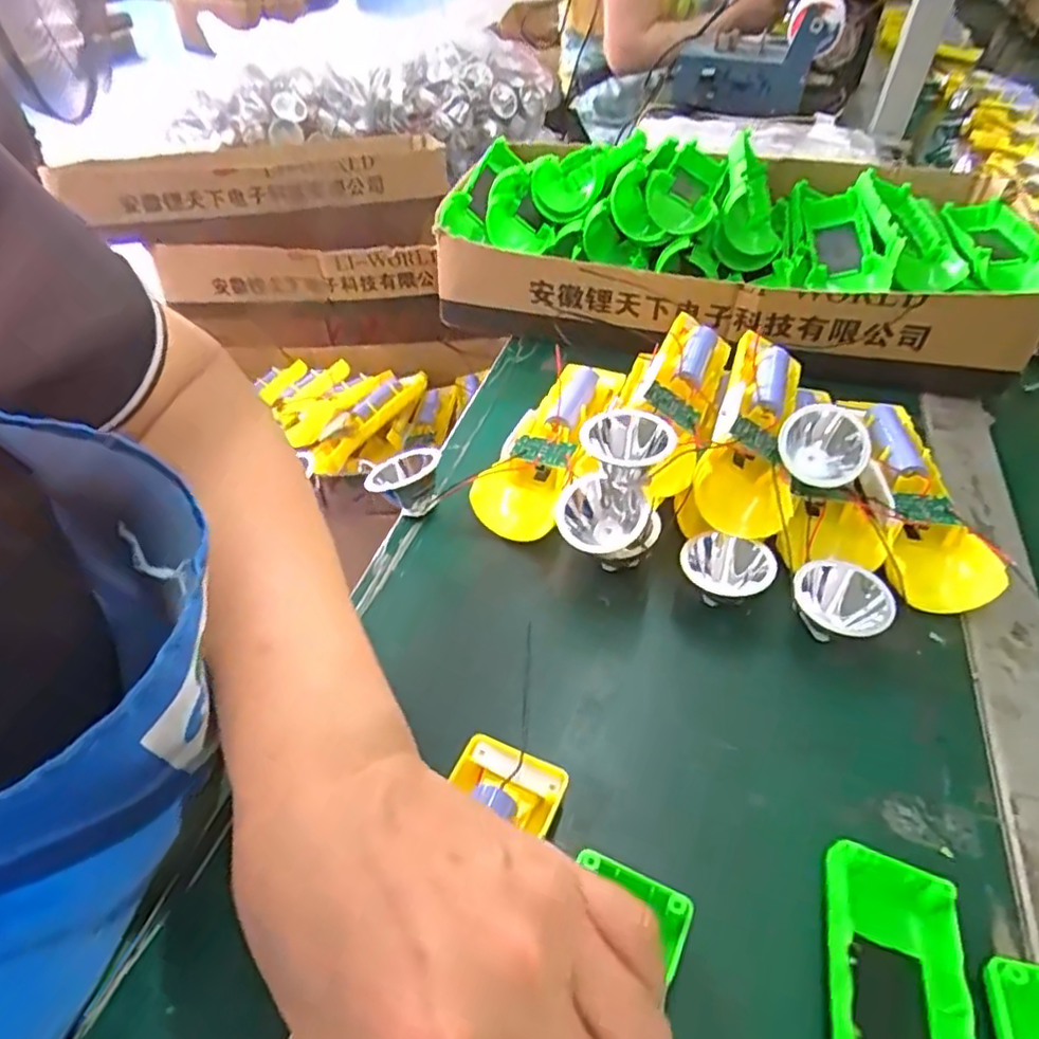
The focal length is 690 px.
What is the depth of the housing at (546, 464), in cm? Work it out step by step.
Edges: (582, 365), (498, 537)
Real size ≈ 11.4 cm
Size in pixels = √((582 - 498)² + (537 - 365)²) = 191 px
Distance = focal length · real size / size in pixels = 690 · 11.4 / 191 = 41.2 cm
